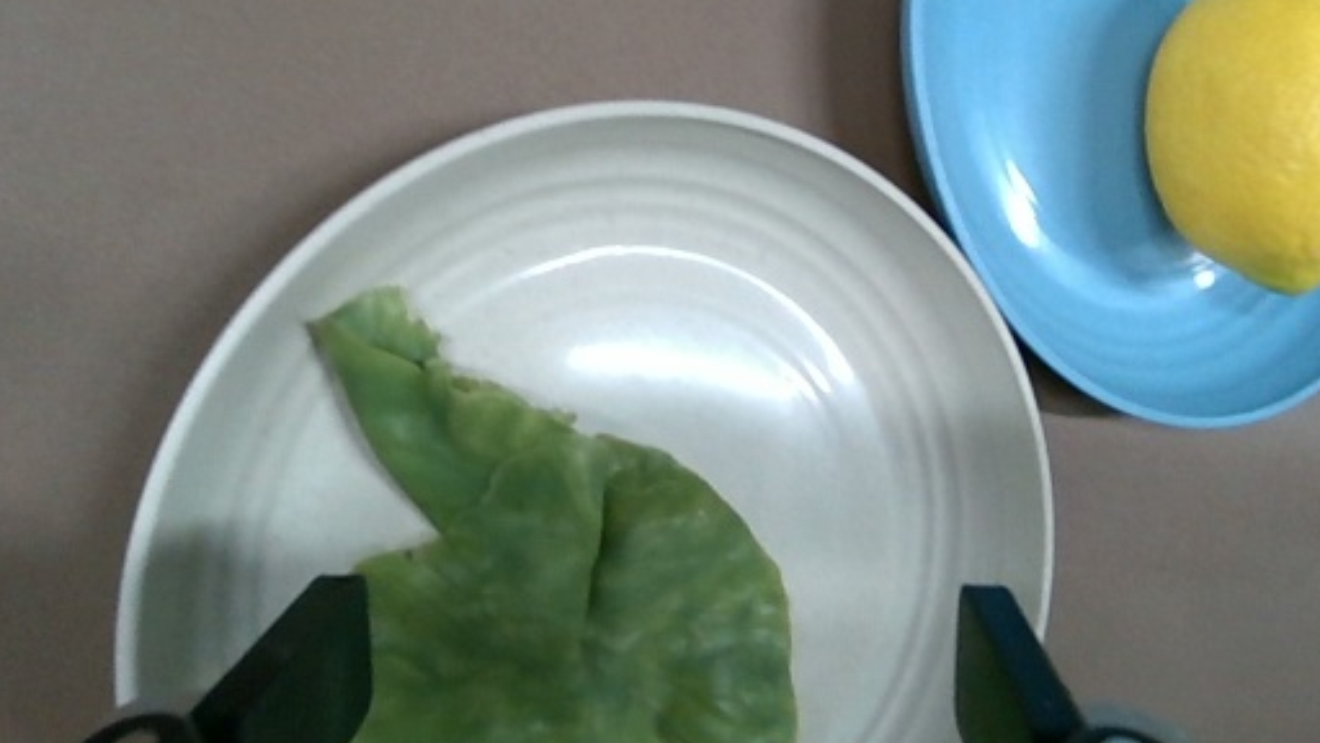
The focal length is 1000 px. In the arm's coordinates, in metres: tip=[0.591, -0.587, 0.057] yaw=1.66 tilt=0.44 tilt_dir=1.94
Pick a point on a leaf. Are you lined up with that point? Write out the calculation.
Leaf: at (568, 617)
Spot straight below the gripper: (594, 569)
Offset right in the picture ≈ -0.005 m
Offset up in the picture ≈ -0.009 m
Picture right, in the arm's axes = (cos(yaw), sin(yaw)) = (cos(1.66), sin(1.66)) = (-0.089, 0.996)
Picture up, in the arm's axes = (-sin(yaw), cos(yaw)) = (-0.996, -0.089)
Move = offset right × picture right + offset up × picture up = -0.005 × (-0.089, 0.996) + (-0.009) × (-0.996, -0.089) = (0.009, -0.004) m
Goal = tip + move = (0.591, -0.587) + (0.009, -0.004) = (0.600, -0.591) m
Length of the move = √(0.009² + (-0.004)²) = 0.010 m
Lined up (within 0.02 m)? 0.010 < 0.02, so yes
